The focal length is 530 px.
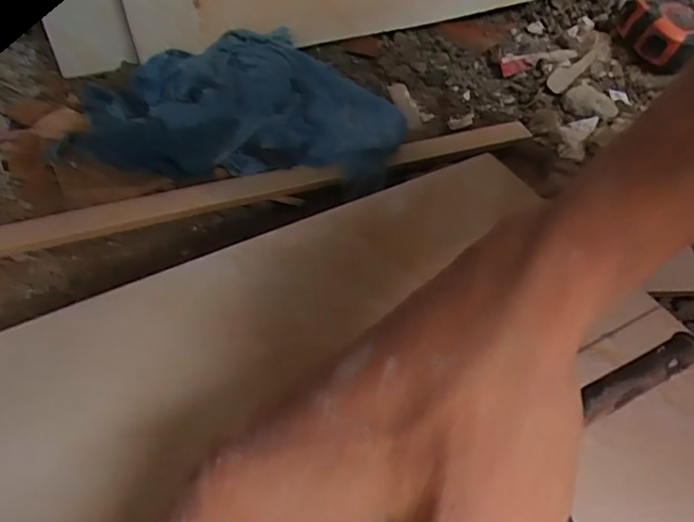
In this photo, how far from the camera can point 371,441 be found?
122 millimetres

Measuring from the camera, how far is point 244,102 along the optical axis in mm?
407

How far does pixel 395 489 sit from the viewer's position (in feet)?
0.382

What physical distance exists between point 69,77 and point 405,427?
1.670 feet

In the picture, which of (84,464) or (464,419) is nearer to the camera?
(464,419)

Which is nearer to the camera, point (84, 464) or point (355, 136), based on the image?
point (84, 464)

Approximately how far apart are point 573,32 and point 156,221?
1.768 ft

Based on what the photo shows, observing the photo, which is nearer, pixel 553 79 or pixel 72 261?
pixel 72 261

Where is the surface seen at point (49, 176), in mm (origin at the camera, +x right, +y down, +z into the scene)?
(-229, -65, 405)

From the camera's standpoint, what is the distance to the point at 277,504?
12.3 centimetres

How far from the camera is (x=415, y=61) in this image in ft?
1.852

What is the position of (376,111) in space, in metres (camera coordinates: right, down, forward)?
(0.025, -0.130, 0.456)

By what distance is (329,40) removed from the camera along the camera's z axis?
56.1cm

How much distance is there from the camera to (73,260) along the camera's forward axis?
1.262 feet

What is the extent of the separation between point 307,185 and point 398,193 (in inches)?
4.39

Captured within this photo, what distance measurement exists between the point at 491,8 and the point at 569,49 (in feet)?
0.379

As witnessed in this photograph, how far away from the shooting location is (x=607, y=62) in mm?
612

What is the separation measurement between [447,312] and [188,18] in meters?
0.462

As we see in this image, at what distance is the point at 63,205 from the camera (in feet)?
1.321

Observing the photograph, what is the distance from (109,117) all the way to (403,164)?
0.242m

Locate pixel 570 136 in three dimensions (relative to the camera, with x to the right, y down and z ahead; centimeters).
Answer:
(21.0, -11.7, 49.4)

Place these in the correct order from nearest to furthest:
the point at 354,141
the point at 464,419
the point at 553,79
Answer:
the point at 464,419
the point at 354,141
the point at 553,79

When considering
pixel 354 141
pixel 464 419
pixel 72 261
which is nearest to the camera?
pixel 464 419
